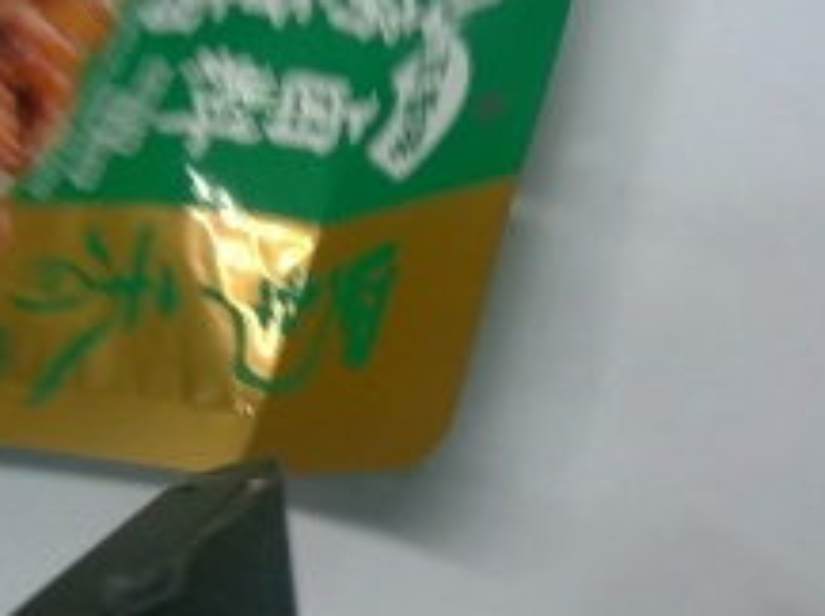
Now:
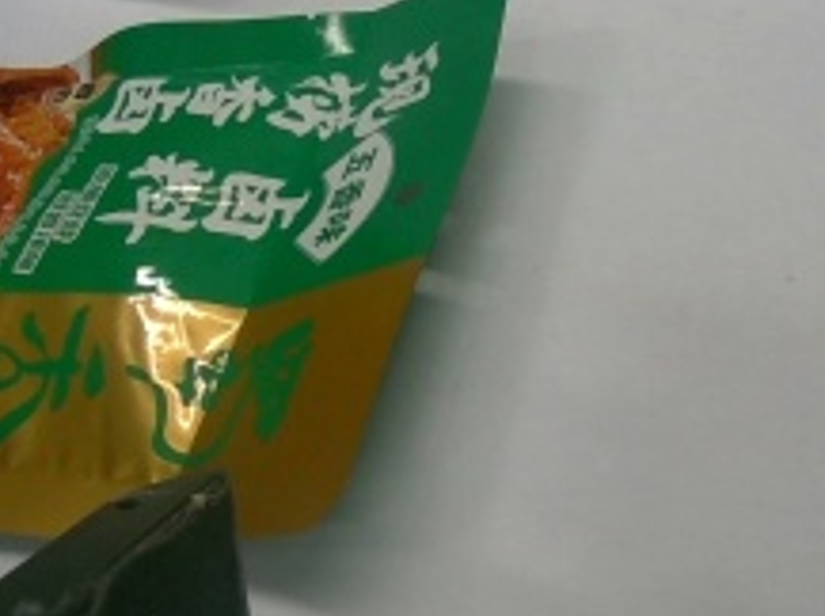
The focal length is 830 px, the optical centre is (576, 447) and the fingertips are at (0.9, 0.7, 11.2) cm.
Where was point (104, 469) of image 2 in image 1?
[185, 394]
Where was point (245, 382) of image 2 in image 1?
[326, 306]
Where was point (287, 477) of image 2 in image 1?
[382, 408]
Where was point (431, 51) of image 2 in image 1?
out of view
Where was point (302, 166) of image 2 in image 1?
[369, 72]
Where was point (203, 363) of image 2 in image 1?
[280, 285]
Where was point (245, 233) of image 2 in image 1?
[312, 145]
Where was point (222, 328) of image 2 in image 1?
[296, 249]
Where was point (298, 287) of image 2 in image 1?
[375, 205]
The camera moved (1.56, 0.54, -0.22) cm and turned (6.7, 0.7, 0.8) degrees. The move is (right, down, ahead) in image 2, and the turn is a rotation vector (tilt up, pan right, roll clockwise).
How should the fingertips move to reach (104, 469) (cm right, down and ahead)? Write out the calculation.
Match in image 1: (185, 394)
Lens distortion: small
Corrected for the turn = (185, 394) rotated by (-6.7, -0.7, -0.8) degrees = (173, 497)
Shift in x = 173 - 104 = 69 px
Pixels from centre = 173 - 576 = -403 px
Depth = (focal length × move right - pixels from centre × move ahead) / shift = (830 × 1.56 - (-403) × (-0.22)) / 69 = (1294.8 - 88.66) / 69 = 1206.14 / 69 = 17.5 cm
Right of the camera = (x - centre x) × depth / focal length = (104 - 576) × 17.5 / 830 = -10.0 cm
Down from the camera = (y - centre y) × depth / focal length = (469 - 447) × 17.5 / 830 = 0.5 cm
From the fingertips = (right, down, depth) - fingertips = (-10.0, 0.5, 17.5) - (0.9, 0.7, 11.2) = (-10.9, -0.2, 6.3) cm
Between the fingers? no
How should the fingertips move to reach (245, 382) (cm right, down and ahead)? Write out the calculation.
Match in image 1: (326, 306)
Lens distortion: small
Corrected for the turn = (326, 306) rotated by (-6.7, -0.7, -0.8) degrees = (317, 408)
Shift in x = 317 - 245 = 72 px
Pixels from centre = 317 - 576 = -259 px
Depth = (focal length × move right - pixels from centre × move ahead) / shift = (830 × 1.56 - (-259) × (-0.22)) / 72 = (1294.8 - 56.98) / 72 = 1237.82 / 72 = 17.2 cm
Right of the camera = (x - centre x) × depth / focal length = (245 - 576) × 17.2 / 830 = -6.9 cm
Down from the camera = (y - centre y) × depth / focal length = (382 - 447) × 17.2 / 830 = -1.3 cm
From the fingertips = (right, down, depth) - fingertips = (-6.9, -1.3, 17.2) - (0.9, 0.7, 11.2) = (-7.8, -2.0, 6.0) cm
Between the fingers? no
